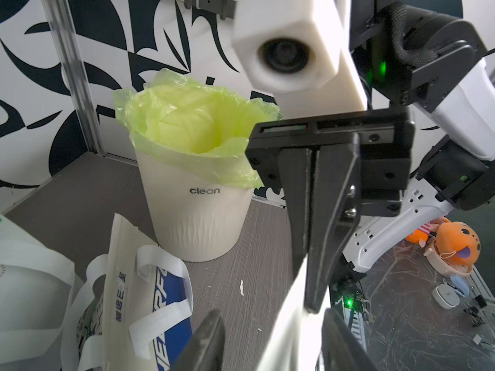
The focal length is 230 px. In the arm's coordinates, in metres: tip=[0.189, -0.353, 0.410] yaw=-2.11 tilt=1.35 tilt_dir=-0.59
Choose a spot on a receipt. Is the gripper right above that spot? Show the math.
Receipt: pixel (288, 346)
Where the gripper would land: (268, 322)
Error right in the image ≈ 0.009 m
Error up in the image ≈ -0.006 m
Image right, in the arm's axes = (cos(yaw), sin(yaw)) = (cos(-2.11), sin(-2.11)) = (-0.513, -0.858)
Image up, in the arm's axes = (-sin(yaw), cos(yaw)) = (0.858, -0.513)
Move = error right × image right + error up × image up = 0.009 × (-0.513, -0.858) + (-0.006) × (0.858, -0.513) = (-0.010, -0.005) m
Target = tip + move = (0.189, -0.353) + (-0.010, -0.005) = (0.179, -0.358) m
Distance to move = √((-0.010)² + (-0.005)²) = 0.011 m
Lined up (within 0.02 m)? 0.011 < 0.02, so yes
